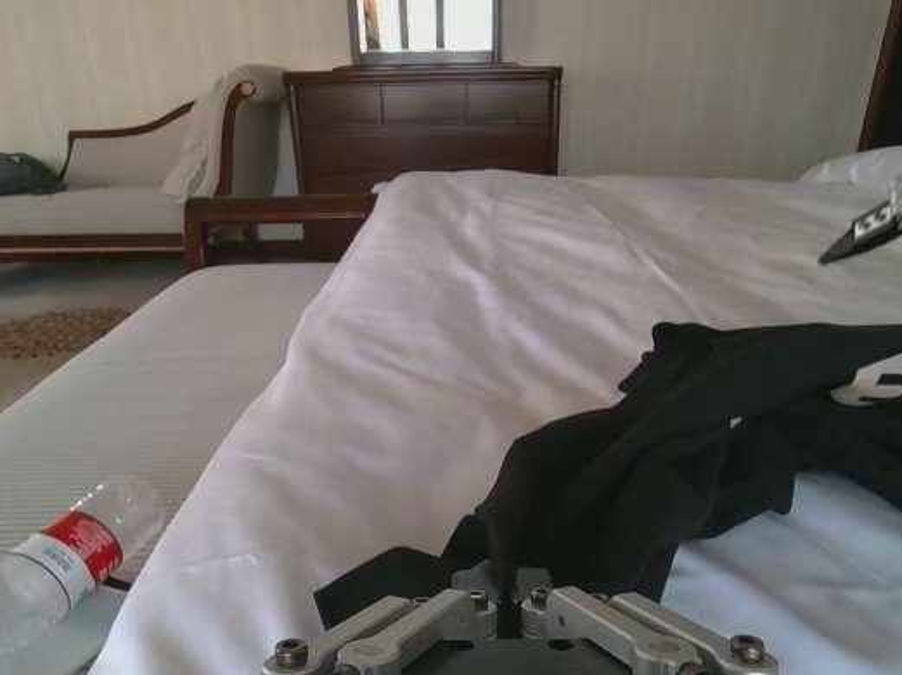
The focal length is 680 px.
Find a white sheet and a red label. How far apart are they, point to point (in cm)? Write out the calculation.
White sheet: at (494, 302), depth ≈ 69.1 cm
Red label: at (82, 532), depth ≈ 53.9 cm
Offset across the image ≈ 39.6 cm
Depth offset = 69.1 - 53.9 = 15.2 cm
Straight-line distance = sqrt(offset across the image^2 + depth offset^2) = sqrt(39.6^2 + 15.2^2) = 42.4 cm
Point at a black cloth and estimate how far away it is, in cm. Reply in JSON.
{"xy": [0, 173], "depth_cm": 308.2}
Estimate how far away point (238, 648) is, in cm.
26.3
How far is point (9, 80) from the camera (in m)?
3.22
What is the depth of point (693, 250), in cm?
89.3
